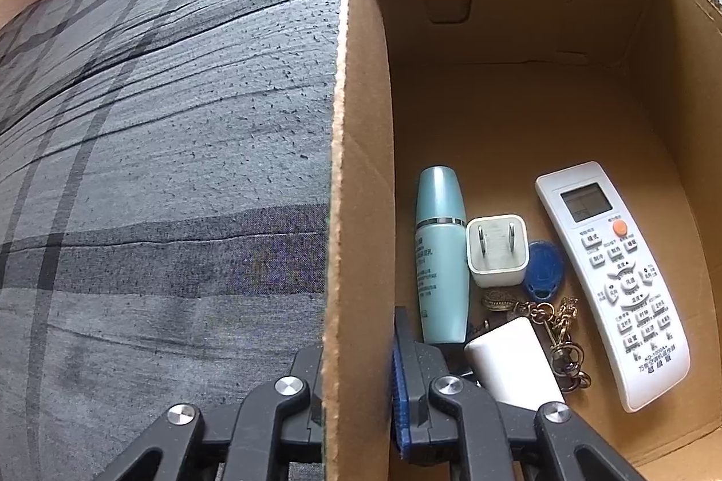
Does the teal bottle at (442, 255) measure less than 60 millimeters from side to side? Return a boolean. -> true
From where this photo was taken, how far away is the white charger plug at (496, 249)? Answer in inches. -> 5.9 inches
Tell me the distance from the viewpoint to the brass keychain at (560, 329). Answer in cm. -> 14.1 centimeters
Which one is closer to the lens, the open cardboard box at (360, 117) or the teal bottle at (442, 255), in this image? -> the open cardboard box
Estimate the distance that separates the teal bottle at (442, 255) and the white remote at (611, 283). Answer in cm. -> 8.7 centimeters
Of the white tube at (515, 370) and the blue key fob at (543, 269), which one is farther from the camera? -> the blue key fob
